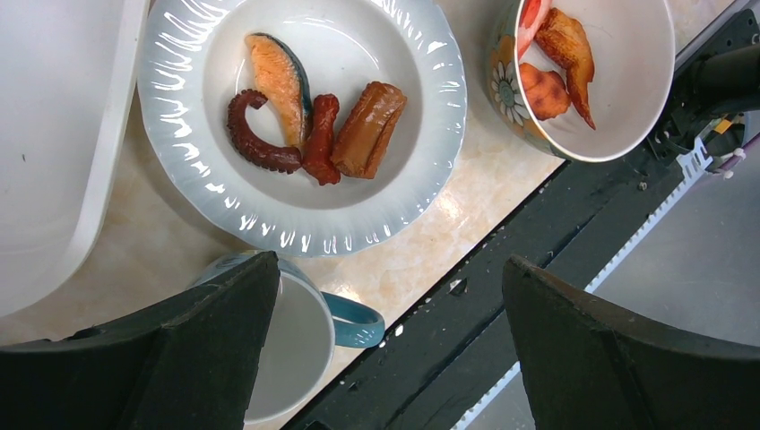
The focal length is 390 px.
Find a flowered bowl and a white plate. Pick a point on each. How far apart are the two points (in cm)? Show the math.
Flowered bowl: pixel (629, 29), depth ≈ 31.7 cm
White plate: pixel (359, 40), depth ≈ 28.1 cm
Difference across the image ≈ 22.2 cm
Depth difference = 31.7 − 28.1 = 3.6 cm
Straight-line distance = √(difference across the image² + depth difference²) = √(22.2² + 3.6²) = 22.5 cm
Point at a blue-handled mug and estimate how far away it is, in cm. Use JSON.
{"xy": [320, 320], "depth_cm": 20.3}
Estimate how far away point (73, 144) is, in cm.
23.7
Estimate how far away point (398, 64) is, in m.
0.281
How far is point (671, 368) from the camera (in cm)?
6.0
